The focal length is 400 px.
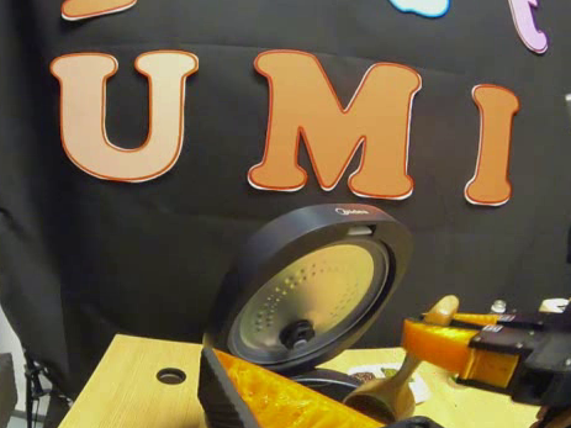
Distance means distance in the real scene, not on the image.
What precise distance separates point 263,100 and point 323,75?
0.142 m

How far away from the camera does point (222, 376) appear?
131 millimetres

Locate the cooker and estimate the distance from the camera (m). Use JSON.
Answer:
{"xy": [312, 290], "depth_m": 0.435}

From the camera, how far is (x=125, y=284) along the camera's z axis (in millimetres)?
872

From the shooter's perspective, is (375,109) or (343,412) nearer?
(343,412)

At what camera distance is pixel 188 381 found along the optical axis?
0.688m

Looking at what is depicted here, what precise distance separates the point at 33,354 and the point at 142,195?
0.653 metres

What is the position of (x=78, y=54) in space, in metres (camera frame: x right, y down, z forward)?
(-0.414, -0.394, 0.691)

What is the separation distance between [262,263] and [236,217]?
0.483 m

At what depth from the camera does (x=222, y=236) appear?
83.6 cm

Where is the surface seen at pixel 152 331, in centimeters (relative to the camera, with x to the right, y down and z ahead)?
(-30.9, 33.7, 90.7)

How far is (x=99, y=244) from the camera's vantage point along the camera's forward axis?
2.764 feet

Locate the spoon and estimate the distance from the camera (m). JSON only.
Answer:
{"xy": [386, 392], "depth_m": 0.344}

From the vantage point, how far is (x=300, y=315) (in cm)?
45.2

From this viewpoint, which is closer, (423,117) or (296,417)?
(296,417)

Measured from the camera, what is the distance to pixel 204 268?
856mm

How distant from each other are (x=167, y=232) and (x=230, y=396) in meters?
0.754

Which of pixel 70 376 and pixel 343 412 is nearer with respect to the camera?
pixel 343 412

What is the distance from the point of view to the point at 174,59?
28.32 inches
